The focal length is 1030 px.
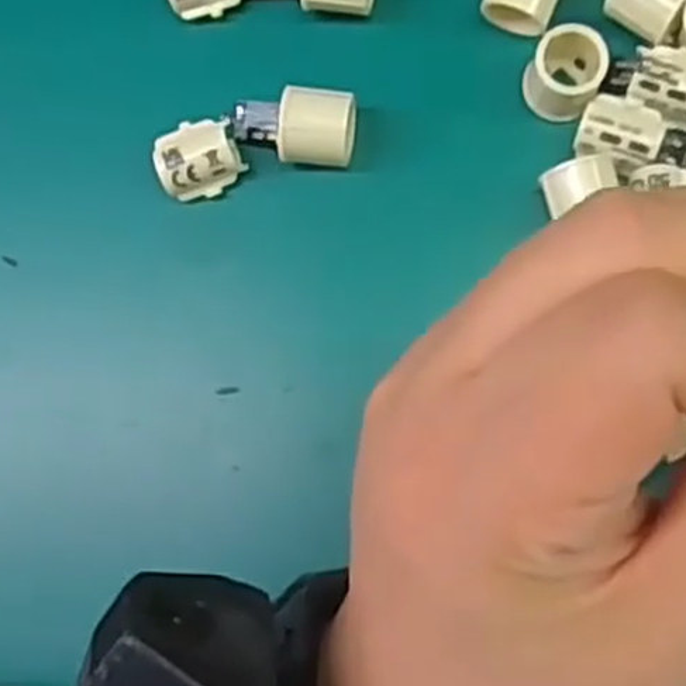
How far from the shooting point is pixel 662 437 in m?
0.130

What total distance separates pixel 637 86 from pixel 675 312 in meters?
0.161

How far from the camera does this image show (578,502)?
13.3 centimetres

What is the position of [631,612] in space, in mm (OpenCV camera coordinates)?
(42, 39, 148)

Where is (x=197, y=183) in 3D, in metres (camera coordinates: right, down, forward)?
(-0.040, -0.044, 0.289)

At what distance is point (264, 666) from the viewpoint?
169mm

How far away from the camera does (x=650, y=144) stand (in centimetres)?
26.7

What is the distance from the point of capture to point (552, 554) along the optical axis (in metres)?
0.138

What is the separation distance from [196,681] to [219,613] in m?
0.016

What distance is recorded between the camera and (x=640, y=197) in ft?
0.467

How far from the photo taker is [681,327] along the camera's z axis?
12.6 cm

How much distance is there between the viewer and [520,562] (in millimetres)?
137

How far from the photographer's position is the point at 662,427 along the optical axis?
12.9cm

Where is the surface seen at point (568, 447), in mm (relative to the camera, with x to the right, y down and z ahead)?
(29, 13, 130)
